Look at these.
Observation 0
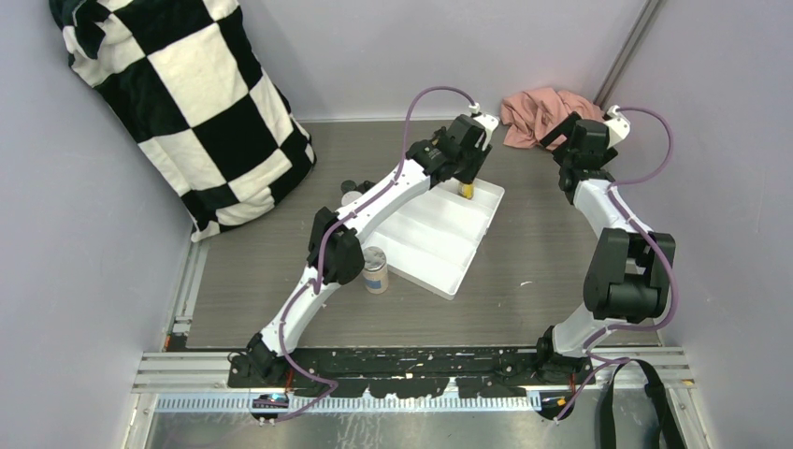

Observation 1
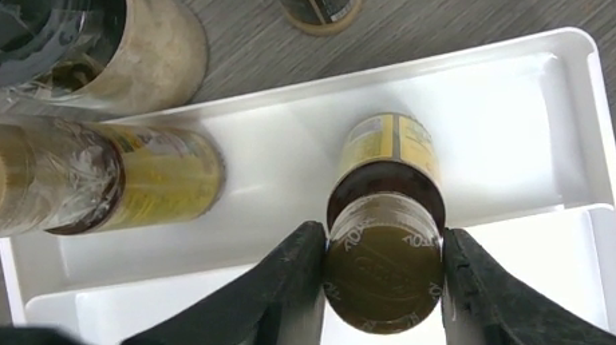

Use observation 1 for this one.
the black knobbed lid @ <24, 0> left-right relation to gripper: Left.
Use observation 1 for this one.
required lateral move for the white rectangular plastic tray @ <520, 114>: Right.
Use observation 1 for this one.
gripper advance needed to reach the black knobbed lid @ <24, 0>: 0.072 m.
